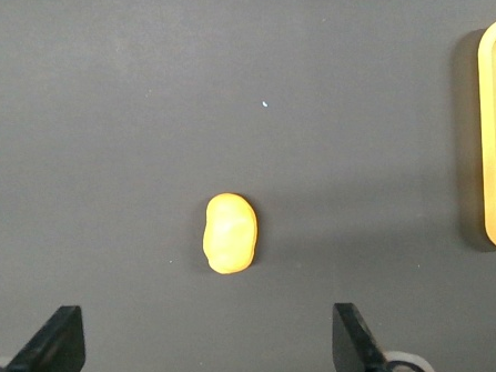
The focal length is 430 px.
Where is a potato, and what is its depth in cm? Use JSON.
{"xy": [230, 233], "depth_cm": 47.8}
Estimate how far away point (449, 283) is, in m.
0.529
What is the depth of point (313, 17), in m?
0.482
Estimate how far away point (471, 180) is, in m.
0.506
